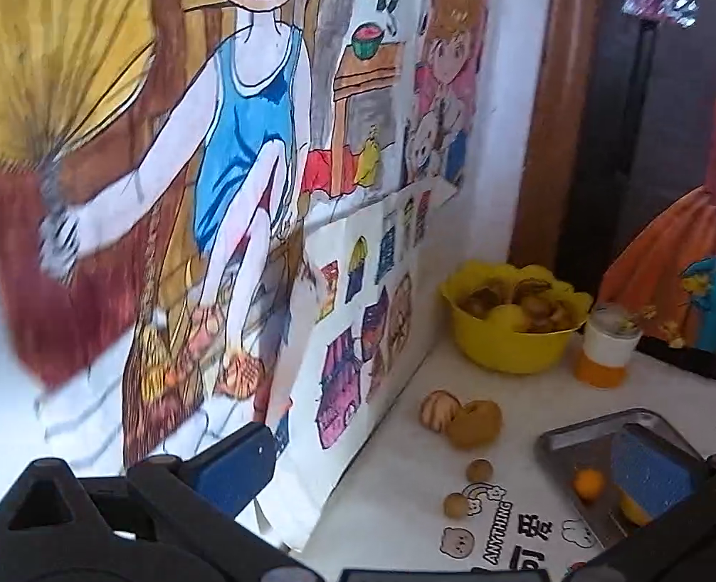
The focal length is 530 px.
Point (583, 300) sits 709 mm from the camera.
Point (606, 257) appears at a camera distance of 949 mm.
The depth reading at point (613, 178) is 884 mm.
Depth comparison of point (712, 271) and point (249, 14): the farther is point (712, 271).
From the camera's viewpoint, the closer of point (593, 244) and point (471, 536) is point (471, 536).
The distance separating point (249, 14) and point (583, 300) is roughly 626 mm.
